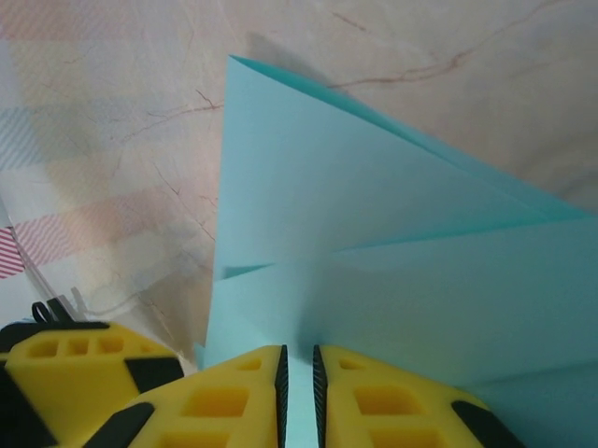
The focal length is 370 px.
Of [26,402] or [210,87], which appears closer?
[210,87]

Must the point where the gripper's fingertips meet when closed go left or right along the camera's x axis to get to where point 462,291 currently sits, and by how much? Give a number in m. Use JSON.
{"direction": "right", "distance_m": 0.026}

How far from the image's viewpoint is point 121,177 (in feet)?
0.502

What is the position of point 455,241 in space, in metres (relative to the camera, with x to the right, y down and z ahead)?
(0.026, 0.003, 0.058)

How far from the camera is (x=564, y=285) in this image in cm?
4.9

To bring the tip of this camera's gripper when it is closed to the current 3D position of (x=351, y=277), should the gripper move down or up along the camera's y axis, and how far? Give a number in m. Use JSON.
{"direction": "up", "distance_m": 0.024}

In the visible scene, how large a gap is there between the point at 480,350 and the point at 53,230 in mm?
339

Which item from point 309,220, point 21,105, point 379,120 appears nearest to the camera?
point 379,120

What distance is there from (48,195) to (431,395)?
30.3 cm

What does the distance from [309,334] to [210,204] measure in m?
0.047

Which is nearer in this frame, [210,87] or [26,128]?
[210,87]

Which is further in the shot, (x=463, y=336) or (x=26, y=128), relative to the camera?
(x=26, y=128)

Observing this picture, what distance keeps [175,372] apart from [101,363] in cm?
3.1

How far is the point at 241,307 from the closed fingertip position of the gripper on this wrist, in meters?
0.029

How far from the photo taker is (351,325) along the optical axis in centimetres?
8.2

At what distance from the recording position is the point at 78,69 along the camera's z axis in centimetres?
14.9

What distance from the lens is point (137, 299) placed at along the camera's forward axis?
0.195m

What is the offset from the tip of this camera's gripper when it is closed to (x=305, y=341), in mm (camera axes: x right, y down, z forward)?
(1, -5, 3)

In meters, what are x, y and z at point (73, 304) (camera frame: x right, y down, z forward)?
(-0.221, 0.079, 0.364)

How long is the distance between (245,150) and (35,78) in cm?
17.9

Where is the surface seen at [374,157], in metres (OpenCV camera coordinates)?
(0.014, -0.012, 0.064)

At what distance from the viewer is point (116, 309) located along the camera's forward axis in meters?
0.239

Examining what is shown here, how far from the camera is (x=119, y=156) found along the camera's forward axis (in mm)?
148

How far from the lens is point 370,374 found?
72mm

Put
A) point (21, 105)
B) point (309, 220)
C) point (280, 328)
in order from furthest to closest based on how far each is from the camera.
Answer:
point (21, 105) → point (280, 328) → point (309, 220)

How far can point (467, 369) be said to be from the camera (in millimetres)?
64

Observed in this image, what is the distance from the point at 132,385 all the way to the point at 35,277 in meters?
0.489
